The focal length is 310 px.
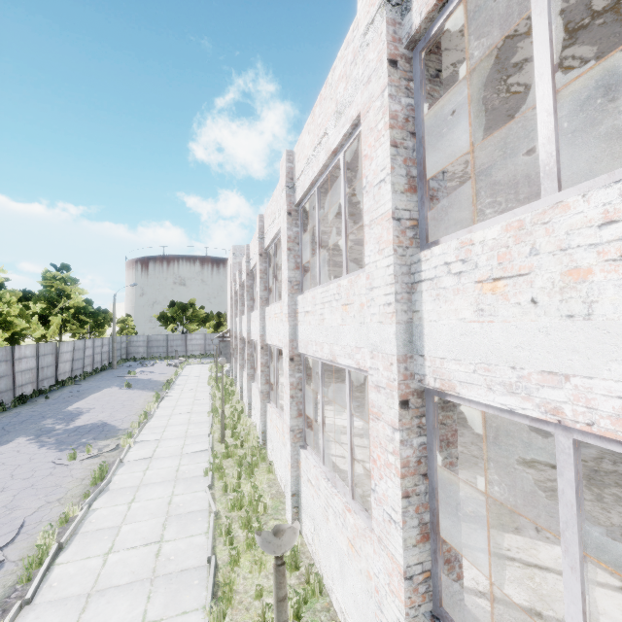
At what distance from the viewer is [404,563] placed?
9.79ft

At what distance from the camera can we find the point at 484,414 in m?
11.8

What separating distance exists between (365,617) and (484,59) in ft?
23.9

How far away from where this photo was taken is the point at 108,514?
7930 millimetres

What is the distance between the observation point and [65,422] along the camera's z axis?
1598cm

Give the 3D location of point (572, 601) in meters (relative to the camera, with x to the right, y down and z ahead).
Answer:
(1.57, 1.74, 1.87)

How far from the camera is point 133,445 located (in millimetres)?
12477

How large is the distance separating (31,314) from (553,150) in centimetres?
4779

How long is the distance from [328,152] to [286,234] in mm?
2518

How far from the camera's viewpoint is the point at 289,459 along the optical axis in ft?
24.1

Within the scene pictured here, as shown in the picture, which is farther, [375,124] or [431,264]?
[375,124]

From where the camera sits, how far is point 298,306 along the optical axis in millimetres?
7211

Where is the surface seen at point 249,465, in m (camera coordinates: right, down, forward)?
(-1.92, 4.79, 9.68)

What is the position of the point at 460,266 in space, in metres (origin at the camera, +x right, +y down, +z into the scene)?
(1.22, -0.36, 2.54)

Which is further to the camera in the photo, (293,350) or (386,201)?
(293,350)

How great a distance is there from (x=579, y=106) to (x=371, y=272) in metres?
4.39

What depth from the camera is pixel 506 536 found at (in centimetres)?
507

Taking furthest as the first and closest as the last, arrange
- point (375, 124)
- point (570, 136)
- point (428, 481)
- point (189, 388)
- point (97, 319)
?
point (97, 319), point (189, 388), point (570, 136), point (375, 124), point (428, 481)

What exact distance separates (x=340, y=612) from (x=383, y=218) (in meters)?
6.02

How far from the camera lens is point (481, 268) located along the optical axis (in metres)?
2.35

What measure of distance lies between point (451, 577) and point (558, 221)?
11.4 ft

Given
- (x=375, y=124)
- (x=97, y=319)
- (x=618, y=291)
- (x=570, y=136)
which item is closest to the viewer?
(x=618, y=291)

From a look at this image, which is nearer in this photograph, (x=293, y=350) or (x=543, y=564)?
(x=543, y=564)
